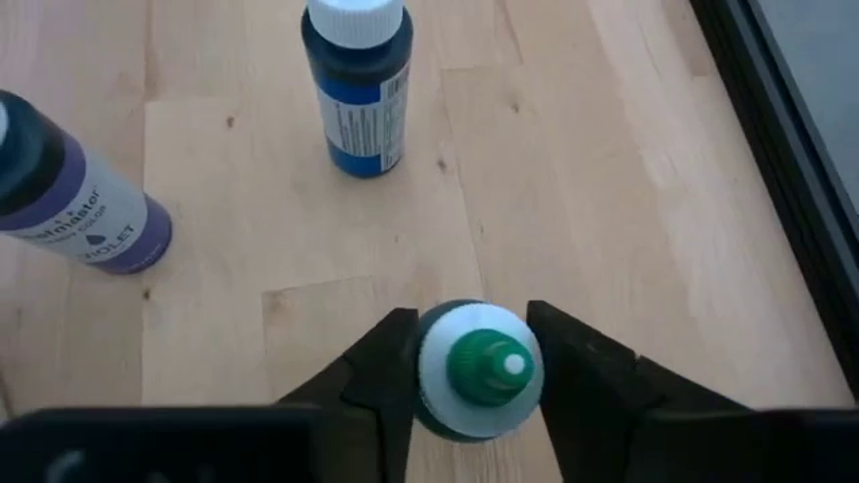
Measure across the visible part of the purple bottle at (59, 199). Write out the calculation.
Actual size ~ 3.1 cm
Opposite edges: (28, 240), (95, 155)
Apparent size = sqrt((95 - 28)**2 + (240 - 155)**2) = 108 px
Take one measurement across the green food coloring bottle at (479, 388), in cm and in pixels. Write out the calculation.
Actual size ~ 2.7 cm
Opposite edges: (478, 440), (482, 301)
Apparent size = sqrt((482 - 478)**2 + (440 - 301)**2) = 139 px
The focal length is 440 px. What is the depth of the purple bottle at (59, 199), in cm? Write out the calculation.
Depth = focal length * actual size / apparent size = 440 * 3.1 / 108 = 12.6 cm
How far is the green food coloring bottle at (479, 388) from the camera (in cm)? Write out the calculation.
Depth = focal length * actual size / apparent size = 440 * 2.7 / 139 = 8.5 cm
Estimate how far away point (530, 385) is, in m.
0.085
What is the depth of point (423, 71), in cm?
21.7
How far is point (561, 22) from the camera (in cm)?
23.4
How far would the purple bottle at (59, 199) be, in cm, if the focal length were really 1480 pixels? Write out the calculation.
Depth = focal length * actual size / apparent size = 1480 * 3.1 / 108 = 42.5 cm
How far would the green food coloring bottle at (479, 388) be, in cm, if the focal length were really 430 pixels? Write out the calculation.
Depth = focal length * actual size / apparent size = 430 * 2.7 / 139 = 8.4 cm
